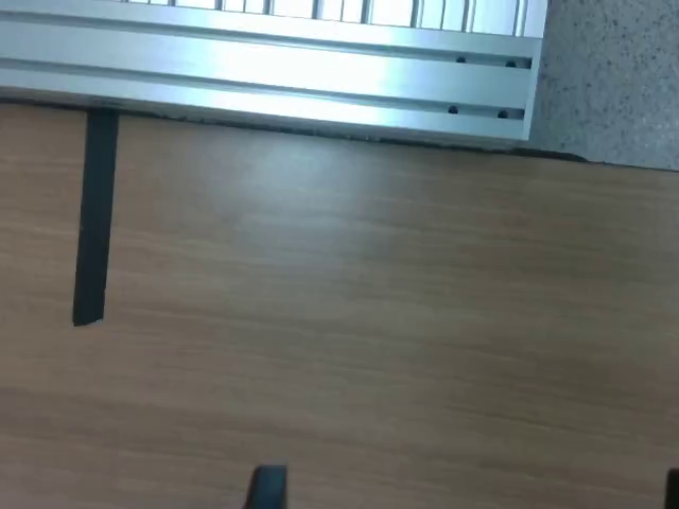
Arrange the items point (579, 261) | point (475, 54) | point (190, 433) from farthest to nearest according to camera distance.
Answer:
point (190, 433), point (579, 261), point (475, 54)

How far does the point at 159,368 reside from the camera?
0.481 metres

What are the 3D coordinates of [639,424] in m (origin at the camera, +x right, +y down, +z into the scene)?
(0.207, 0.116, 0.451)

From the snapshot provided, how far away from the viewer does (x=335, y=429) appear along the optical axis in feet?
1.547

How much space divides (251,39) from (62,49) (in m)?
0.120

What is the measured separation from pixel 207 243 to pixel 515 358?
23.4 centimetres

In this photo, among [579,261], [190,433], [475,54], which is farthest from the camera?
[190,433]

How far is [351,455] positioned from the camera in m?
0.471

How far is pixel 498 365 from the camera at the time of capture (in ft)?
1.501

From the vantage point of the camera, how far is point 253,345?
0.474 m

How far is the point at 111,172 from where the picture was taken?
18.72 inches

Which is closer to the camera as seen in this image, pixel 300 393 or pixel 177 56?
pixel 177 56

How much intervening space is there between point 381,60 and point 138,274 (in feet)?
0.765

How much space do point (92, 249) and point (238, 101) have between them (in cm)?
16.7

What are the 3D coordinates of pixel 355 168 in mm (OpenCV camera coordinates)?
(12, -63, 459)

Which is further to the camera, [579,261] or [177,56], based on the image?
[579,261]

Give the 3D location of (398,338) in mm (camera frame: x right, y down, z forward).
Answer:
(43, 59, 463)

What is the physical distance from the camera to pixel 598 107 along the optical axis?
112.1cm

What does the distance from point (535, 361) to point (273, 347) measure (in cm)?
18.6

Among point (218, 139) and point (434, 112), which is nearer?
point (434, 112)

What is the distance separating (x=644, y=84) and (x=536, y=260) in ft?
2.686

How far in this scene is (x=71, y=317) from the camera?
48.6 cm

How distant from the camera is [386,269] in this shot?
0.461 m
